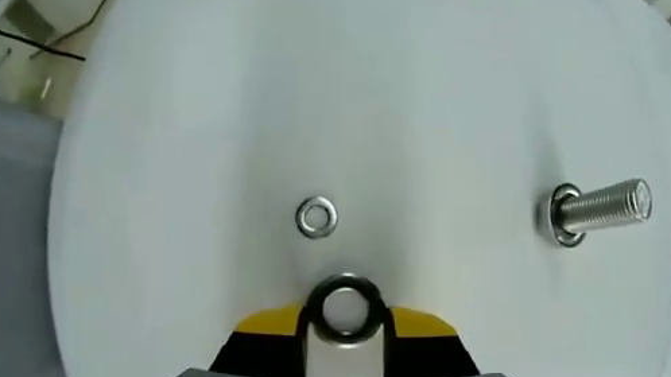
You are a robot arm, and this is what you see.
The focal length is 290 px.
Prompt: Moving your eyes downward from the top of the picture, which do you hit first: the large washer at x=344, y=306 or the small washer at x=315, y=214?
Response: the small washer

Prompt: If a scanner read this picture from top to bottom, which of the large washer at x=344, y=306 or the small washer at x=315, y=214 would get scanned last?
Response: the large washer

